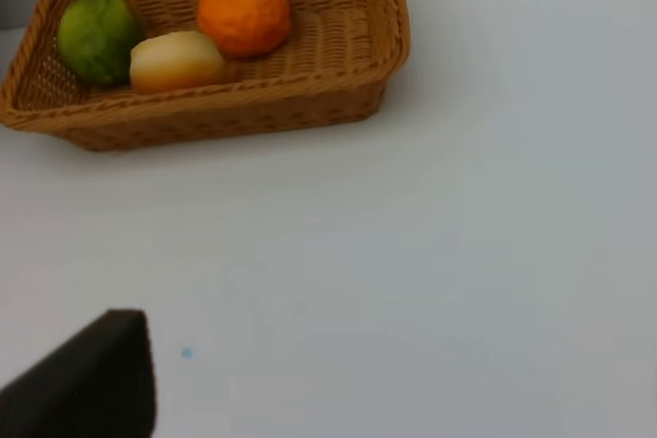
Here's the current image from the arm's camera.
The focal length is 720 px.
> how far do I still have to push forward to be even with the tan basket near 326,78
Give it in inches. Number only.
14.6
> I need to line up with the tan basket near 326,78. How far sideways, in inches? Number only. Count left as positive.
+1.6
